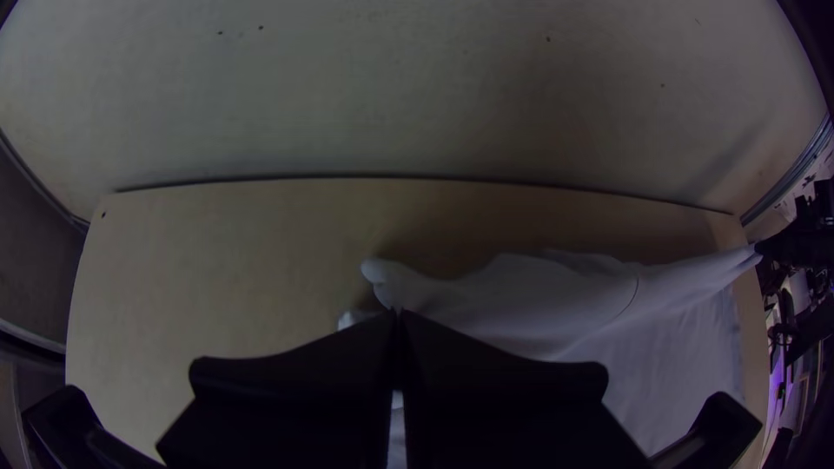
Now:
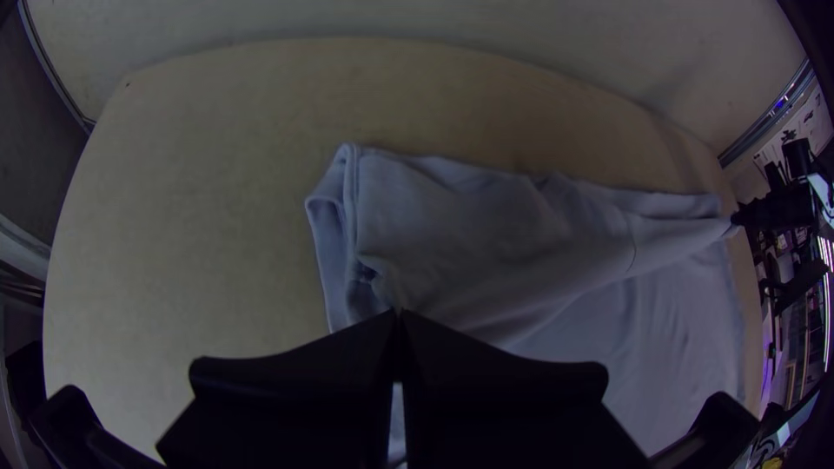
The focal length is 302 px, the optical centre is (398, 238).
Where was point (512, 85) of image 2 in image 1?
[541, 238]
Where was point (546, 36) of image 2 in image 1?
[585, 153]
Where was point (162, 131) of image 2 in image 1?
[146, 313]
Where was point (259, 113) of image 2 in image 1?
[244, 316]
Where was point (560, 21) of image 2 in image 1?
[605, 135]
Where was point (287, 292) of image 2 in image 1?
out of view
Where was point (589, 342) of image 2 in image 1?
out of view
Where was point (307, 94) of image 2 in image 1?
[296, 290]
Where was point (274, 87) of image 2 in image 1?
[257, 273]
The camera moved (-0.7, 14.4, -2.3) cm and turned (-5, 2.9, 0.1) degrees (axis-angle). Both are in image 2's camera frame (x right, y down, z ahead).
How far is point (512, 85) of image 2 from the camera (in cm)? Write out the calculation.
Match in image 1: (541, 238)
Lens distortion: too large to triangulate
Depth by eye: about 27.9 cm
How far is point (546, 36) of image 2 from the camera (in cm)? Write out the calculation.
Match in image 1: (585, 153)
Lens distortion: too large to triangulate
Depth by eye: about 27.8 cm
